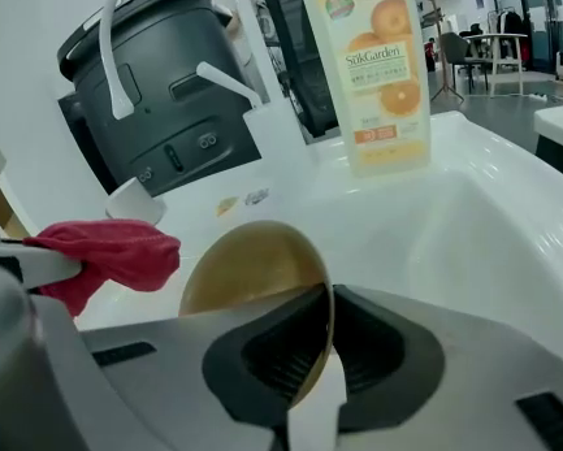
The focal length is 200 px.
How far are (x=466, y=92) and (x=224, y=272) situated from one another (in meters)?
3.16

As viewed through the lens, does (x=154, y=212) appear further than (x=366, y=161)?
Yes

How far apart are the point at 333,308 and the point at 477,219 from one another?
0.15 m

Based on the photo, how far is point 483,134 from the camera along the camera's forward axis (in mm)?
140

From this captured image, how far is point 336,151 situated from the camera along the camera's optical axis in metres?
0.26

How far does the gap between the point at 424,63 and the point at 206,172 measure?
606 millimetres

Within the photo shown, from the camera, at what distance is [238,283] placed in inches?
5.85

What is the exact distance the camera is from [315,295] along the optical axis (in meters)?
0.10

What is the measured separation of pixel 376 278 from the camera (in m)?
0.26

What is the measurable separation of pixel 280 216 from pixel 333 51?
0.19 meters

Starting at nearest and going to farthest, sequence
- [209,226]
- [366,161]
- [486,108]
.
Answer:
1. [366,161]
2. [209,226]
3. [486,108]

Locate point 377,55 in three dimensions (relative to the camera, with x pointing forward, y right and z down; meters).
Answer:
(0.111, 0.074, -0.141)

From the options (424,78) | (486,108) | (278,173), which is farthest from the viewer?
(486,108)

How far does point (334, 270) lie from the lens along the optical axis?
27.6cm

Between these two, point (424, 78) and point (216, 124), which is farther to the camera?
point (216, 124)

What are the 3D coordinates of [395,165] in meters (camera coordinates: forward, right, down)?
(0.177, 0.120, -0.061)

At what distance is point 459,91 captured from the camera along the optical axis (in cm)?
149.0

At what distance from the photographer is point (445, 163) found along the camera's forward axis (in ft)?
0.51

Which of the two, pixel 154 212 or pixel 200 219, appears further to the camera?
pixel 154 212

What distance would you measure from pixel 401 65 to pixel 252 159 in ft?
1.75

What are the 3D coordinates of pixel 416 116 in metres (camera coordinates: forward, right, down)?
(0.135, 0.123, -0.100)

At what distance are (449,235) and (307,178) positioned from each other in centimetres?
17.8

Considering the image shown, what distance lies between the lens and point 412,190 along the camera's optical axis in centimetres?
17.8
